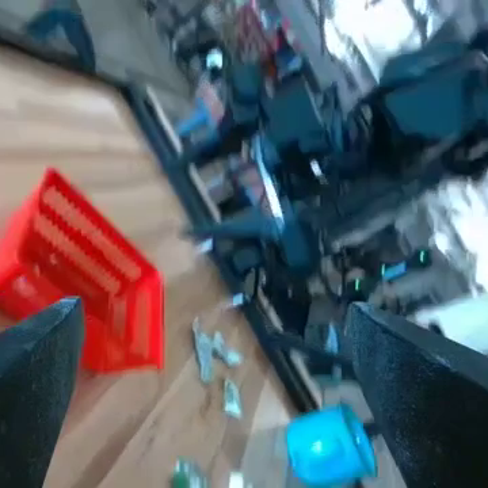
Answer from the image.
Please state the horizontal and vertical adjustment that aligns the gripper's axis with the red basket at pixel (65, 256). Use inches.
left 5, down 3

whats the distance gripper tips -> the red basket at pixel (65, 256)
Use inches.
12

